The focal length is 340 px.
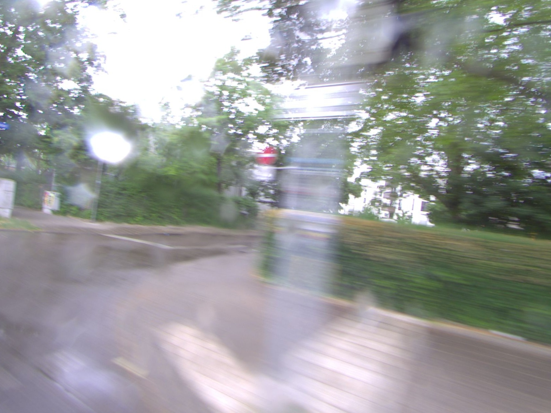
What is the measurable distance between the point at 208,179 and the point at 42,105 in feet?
36.6

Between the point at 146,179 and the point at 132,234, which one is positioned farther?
the point at 146,179

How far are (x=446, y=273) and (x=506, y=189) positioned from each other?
44.4 ft

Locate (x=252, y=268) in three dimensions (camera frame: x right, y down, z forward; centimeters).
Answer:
(-60, 156, 877)

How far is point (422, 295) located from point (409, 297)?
21 cm

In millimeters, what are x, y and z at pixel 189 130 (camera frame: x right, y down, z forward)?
(-4832, -4101, 19103)

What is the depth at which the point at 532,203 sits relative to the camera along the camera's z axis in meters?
17.2

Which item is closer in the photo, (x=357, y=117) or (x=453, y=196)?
(x=357, y=117)

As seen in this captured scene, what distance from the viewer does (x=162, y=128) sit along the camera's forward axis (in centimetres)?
2187

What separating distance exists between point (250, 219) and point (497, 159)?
15.5 m

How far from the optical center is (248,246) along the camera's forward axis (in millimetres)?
14685

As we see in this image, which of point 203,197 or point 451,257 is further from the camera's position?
point 203,197

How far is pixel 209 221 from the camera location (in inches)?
845

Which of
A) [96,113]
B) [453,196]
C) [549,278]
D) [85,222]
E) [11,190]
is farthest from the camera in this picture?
[453,196]

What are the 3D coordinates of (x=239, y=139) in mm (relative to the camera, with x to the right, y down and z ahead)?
(-2560, -4480, 23852)

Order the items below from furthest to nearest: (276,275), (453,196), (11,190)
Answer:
(453,196) > (11,190) > (276,275)

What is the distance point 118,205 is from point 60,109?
29.4 feet

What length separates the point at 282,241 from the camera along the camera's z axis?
23.5ft

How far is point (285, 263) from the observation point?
23.3 ft

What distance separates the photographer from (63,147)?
16216mm

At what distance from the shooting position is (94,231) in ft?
44.8

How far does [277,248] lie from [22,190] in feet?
59.1

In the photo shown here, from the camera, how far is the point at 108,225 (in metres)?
15.7
